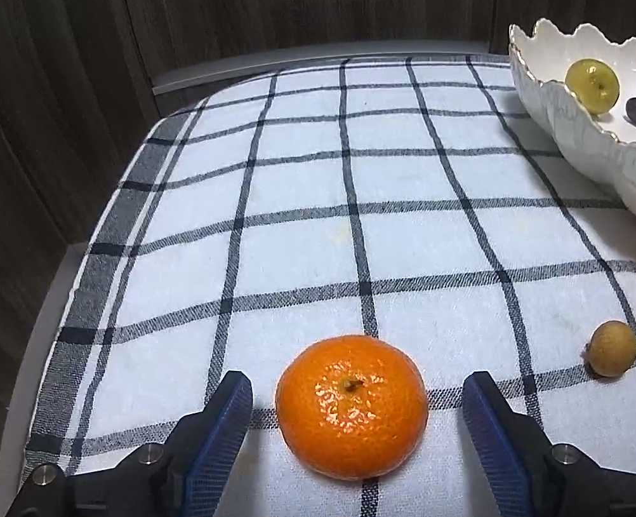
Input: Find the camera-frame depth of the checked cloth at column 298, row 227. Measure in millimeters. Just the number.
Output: 197
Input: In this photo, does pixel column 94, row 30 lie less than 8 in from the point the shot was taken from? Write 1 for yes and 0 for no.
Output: 0
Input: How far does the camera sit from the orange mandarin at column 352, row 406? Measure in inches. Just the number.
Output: 3.9
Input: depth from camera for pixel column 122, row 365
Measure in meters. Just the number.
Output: 0.152
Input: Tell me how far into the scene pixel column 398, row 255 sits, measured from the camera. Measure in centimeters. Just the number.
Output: 17.8
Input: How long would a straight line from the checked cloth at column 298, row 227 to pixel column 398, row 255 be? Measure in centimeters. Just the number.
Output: 5.3
